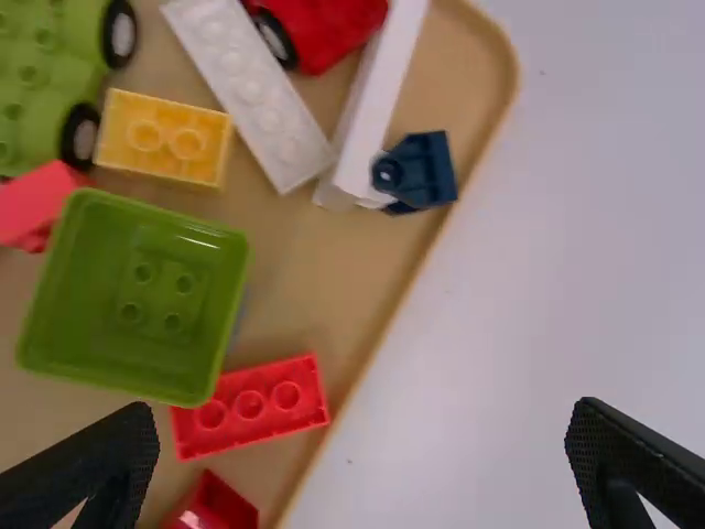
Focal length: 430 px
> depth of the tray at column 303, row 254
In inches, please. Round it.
8
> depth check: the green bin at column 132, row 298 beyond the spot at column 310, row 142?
no
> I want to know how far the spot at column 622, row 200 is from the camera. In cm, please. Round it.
25
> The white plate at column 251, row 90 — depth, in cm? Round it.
19
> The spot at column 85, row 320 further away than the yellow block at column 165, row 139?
no
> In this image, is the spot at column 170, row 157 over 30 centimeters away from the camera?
no
